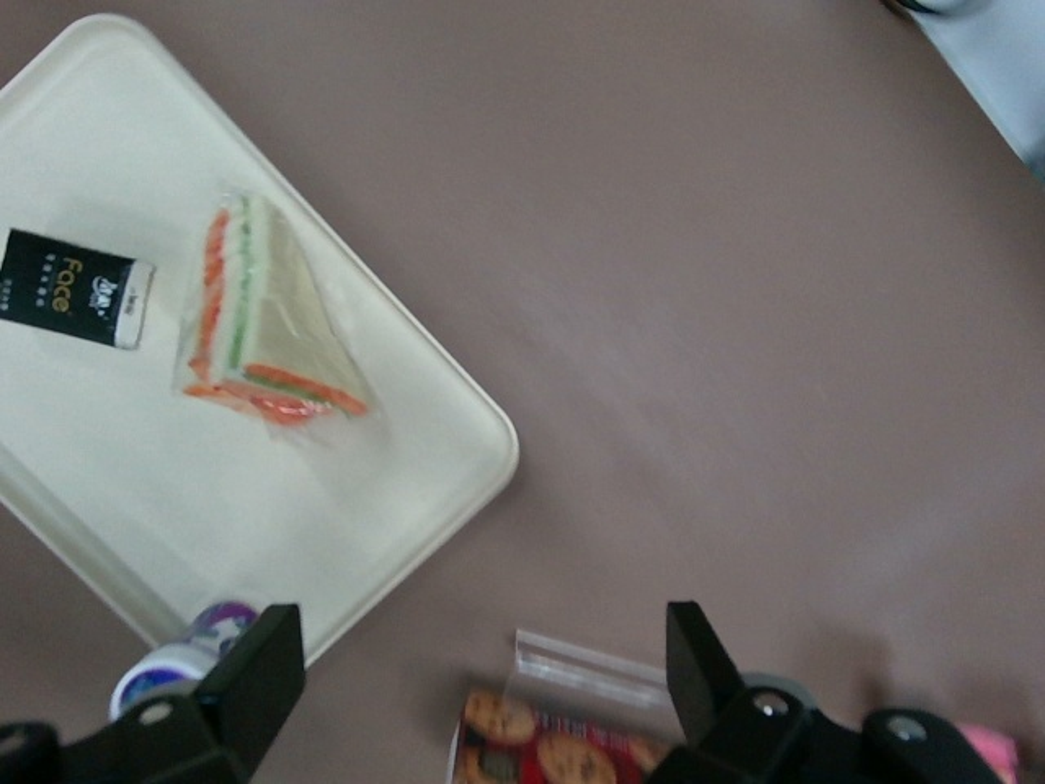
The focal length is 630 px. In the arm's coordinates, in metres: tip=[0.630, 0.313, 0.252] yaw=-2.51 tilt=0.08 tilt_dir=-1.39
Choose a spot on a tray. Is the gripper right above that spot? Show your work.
Tray: pixel (100, 474)
Going straight down, the gripper lands at: (503, 453)
Offset right in the picture ≈ -0.258 m
Offset up in the picture ≈ -0.008 m
Picture right, in the arm's axes = (cos(yaw), sin(yaw)) = (cos(-2.51), sin(-2.51)) = (-0.807, -0.590)
Picture up, in the arm's axes = (-sin(yaw), cos(yaw)) = (0.590, -0.807)
Move = offset right · picture right + offset up · picture up = -0.258 · (-0.807, -0.590) + (-0.008) · (0.590, -0.807) = (0.203, 0.159) m
New position = tip + move = (0.630, 0.313) + (0.203, 0.159) = (0.833, 0.472) m
Length of the move = √(0.203² + 0.159²) = 0.258 m
Lined up (within 0.02 m)? 0.258 ≥ 0.02, so no
